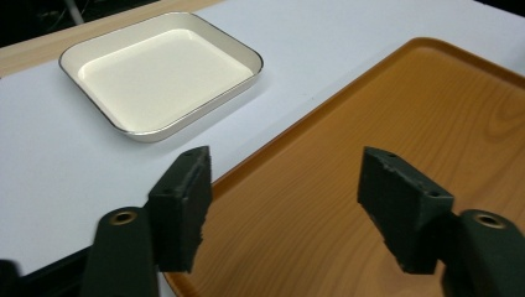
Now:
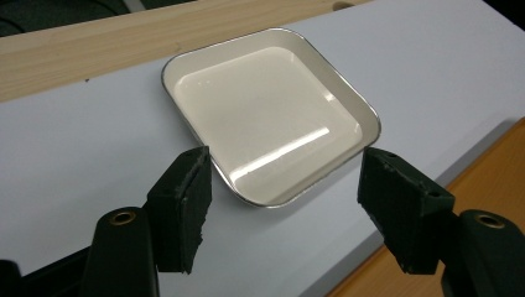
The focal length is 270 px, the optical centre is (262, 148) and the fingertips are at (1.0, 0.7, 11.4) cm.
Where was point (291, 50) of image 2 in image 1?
[190, 29]
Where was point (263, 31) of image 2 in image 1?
[159, 16]
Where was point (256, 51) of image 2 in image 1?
[158, 35]
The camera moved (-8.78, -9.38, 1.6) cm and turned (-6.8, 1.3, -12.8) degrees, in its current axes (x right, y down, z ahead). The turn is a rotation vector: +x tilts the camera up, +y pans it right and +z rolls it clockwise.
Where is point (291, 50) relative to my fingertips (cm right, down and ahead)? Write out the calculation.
Same point in image 1: (190, 29)
Lens distortion: small
With the camera's turn undone = (190, 29) rotated by (6.8, -1.3, 12.8) degrees = (212, -27)
Shift in x = 212 - 291 = -79 px
Pixels from centre = 212 - 262 = -50 px
Depth = (focal length * move right - pixels from centre * move ahead) / shift = (270 * (-8.78) - (-50) * 1.6) / (-79) = (-2370.6 - (-80)) / (-79) = -2290.6 / (-79) = 29.0 cm
Right of the camera: about 3.1 cm
Down from the camera: about -10.7 cm
Offset = (right, down, depth) - fingertips = (3.1, -10.7, 29.0) - (1.0, 0.7, 11.4) = (2.1, -11.4, 17.6) cm
Between the fingers? no
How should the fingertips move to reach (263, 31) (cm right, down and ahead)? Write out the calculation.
Same point in image 1: (159, 16)
Lens distortion: small
With the camera's turn undone = (159, 16) rotated by (6.8, -1.3, 12.8) degrees = (182, -50)
Shift in x = 182 - 263 = -81 px
Pixels from centre = 182 - 262 = -80 px
Depth = (focal length * move right - pixels from centre * move ahead) / shift = (270 * (-8.78) - (-80) * 1.6) / (-81) = (-2370.6 - (-128)) / (-81) = -2242.6 / (-81) = 27.7 cm
Right of the camera = (x - centre x) * depth / focal length = (263 - 262) * 27.7 / 270 = 0.1 cm
Down from the camera = (y - centre y) * depth / focal length = (31 - 148) * 27.7 / 270 = -12.0 cm
Offset = (right, down, depth) - fingertips = (0.1, -12.0, 27.7) - (1.0, 0.7, 11.4) = (-0.9, -12.7, 16.3) cm
Between the fingers? no
